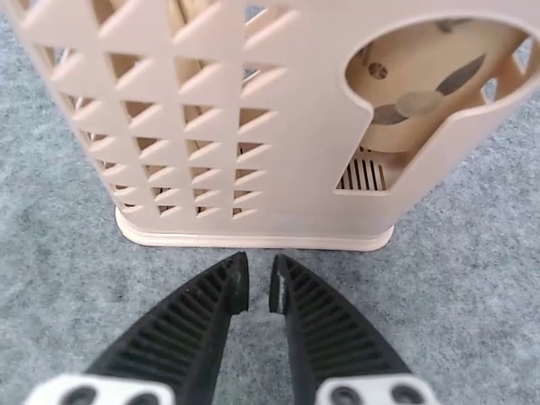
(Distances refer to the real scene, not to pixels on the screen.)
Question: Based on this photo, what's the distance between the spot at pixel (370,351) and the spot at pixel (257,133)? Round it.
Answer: Roughly 7 centimetres.

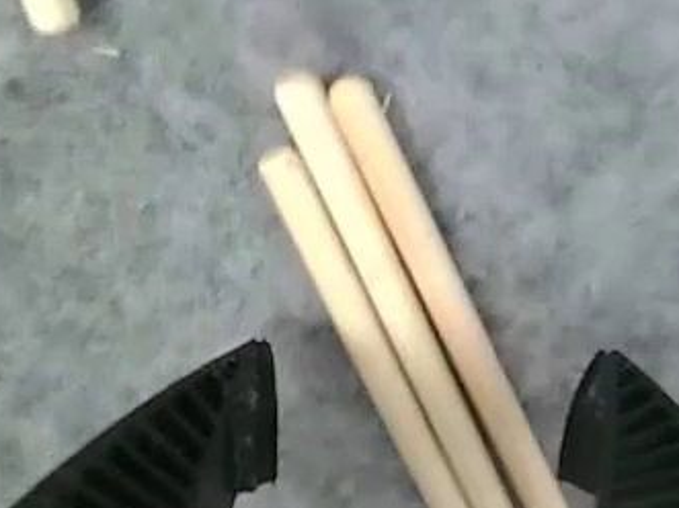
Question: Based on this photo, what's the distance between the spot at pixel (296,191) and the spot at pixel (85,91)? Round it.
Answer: Roughly 3 centimetres.

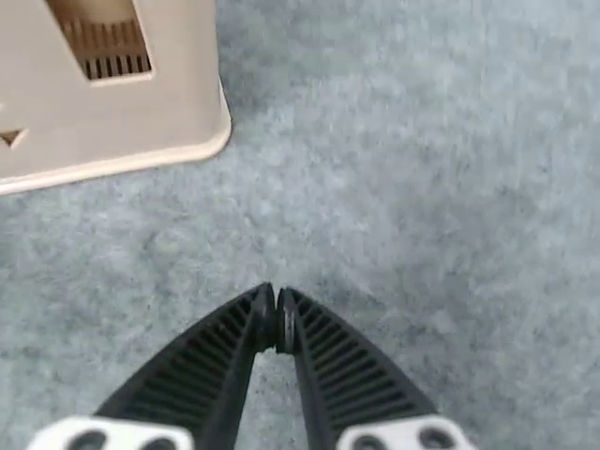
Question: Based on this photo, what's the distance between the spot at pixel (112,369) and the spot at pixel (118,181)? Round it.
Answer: Roughly 8 centimetres.

